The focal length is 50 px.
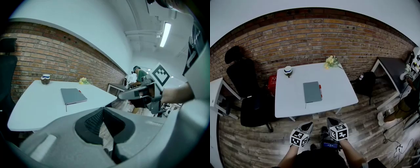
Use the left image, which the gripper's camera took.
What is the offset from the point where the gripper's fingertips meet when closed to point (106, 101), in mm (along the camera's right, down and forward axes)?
(12, 108, 299)

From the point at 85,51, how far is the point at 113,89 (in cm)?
186.2

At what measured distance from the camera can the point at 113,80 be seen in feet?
6.21

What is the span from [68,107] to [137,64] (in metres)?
3.53

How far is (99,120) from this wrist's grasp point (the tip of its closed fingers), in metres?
0.04

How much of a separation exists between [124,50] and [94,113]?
223.9cm

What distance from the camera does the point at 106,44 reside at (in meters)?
0.92

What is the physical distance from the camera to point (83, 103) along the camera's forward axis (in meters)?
0.30

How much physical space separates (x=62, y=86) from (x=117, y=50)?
1.54m

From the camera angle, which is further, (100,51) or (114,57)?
(114,57)

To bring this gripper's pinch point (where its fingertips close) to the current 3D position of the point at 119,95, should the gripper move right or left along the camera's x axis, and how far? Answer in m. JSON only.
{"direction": "right", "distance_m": 0.050}

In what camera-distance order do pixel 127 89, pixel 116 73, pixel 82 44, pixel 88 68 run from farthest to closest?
1. pixel 116 73
2. pixel 127 89
3. pixel 88 68
4. pixel 82 44

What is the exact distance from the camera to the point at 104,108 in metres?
0.10

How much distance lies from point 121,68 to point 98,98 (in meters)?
1.78

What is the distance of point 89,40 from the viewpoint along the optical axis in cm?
62.5

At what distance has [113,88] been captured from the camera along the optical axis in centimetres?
213.0

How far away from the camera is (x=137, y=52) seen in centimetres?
250.5

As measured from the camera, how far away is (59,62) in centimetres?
53.2

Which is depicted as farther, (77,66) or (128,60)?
(128,60)

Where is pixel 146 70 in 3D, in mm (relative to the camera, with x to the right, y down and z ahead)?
(2721, -782, 2515)

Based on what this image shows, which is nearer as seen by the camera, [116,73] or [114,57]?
[114,57]

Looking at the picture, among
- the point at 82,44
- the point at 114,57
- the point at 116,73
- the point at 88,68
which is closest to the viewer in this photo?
the point at 82,44

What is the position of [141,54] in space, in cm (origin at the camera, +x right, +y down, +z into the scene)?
(231.1, -175.9, 238.7)

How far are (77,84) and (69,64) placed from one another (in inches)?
13.60

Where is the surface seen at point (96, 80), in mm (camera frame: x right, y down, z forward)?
(-185, -54, 1215)

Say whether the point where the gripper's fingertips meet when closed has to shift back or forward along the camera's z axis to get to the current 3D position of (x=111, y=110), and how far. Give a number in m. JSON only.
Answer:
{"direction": "back", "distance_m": 0.022}

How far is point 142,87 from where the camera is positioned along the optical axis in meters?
0.13
